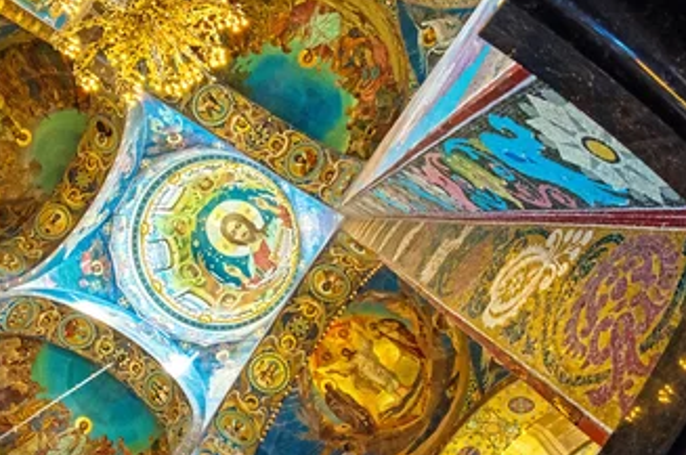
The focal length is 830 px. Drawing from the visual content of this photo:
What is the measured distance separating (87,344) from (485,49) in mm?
8764

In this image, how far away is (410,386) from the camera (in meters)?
11.2

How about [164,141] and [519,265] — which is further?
[164,141]

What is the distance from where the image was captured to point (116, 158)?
37.9 feet

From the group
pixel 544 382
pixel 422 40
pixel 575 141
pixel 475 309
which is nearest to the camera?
pixel 575 141

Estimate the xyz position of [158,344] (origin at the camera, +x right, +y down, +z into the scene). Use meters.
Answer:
(-2.66, 1.69, 11.85)

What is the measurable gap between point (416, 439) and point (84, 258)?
5.21 meters

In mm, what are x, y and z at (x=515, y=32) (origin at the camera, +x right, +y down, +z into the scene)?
(436, -496, 2140)

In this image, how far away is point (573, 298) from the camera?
4.63m

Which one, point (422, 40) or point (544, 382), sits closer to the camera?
point (544, 382)

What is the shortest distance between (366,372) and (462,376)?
1.35 metres

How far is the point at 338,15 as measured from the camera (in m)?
10.9

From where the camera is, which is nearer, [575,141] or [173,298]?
[575,141]

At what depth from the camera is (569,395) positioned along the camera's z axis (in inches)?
173

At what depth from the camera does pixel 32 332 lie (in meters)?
11.2

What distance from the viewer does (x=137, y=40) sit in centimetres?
804

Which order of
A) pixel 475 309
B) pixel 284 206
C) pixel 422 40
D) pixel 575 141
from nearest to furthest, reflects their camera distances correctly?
1. pixel 575 141
2. pixel 475 309
3. pixel 422 40
4. pixel 284 206

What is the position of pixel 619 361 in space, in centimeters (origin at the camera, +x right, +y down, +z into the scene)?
(133, 65, 409)

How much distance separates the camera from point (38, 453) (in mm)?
11816

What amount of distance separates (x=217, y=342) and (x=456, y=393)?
11.3 feet

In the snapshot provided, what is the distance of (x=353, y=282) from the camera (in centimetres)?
1102

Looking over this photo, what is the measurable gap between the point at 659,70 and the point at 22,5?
8.43 metres

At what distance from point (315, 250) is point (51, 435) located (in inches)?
186
